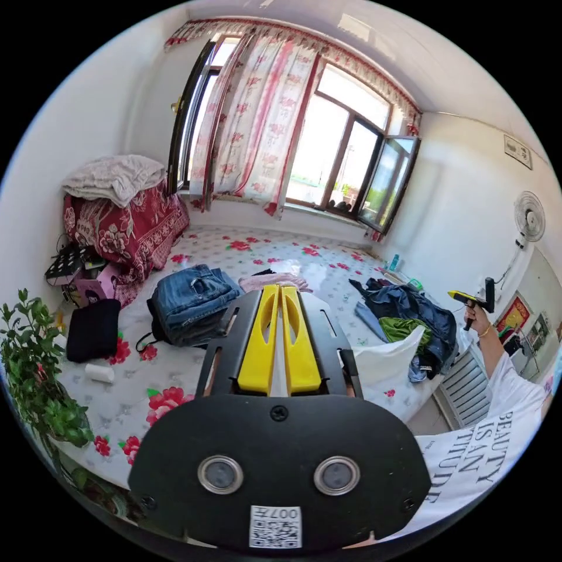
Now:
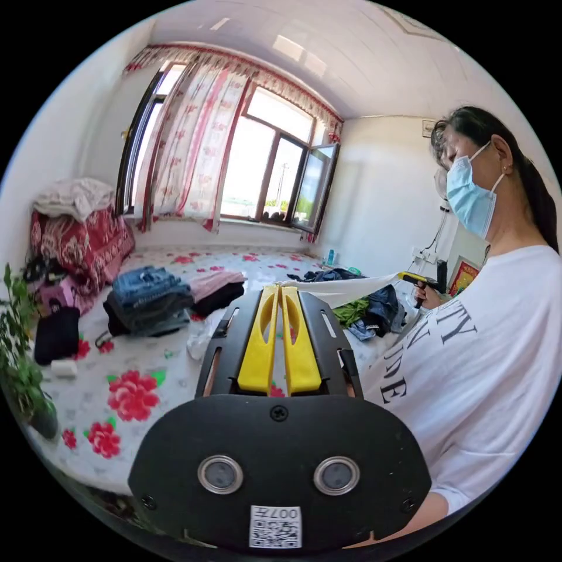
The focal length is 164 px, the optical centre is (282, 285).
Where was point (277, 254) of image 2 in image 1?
[339, 250]
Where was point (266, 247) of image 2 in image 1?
[328, 239]
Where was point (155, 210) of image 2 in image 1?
[215, 187]
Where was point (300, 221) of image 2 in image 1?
[367, 215]
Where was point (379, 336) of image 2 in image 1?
[428, 379]
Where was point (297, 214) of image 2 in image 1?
[365, 207]
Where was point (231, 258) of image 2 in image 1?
[291, 249]
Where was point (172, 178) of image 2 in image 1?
[234, 154]
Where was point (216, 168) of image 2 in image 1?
[283, 147]
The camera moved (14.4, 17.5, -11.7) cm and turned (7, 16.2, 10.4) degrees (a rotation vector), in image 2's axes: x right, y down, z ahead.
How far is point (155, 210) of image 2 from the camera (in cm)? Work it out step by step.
In image 1: (215, 187)
Lens distortion: too large to triangulate
Depth ~ 140.9 cm
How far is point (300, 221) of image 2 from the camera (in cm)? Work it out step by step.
In image 1: (367, 215)
Lens distortion: too large to triangulate
Depth ~ 280.1 cm
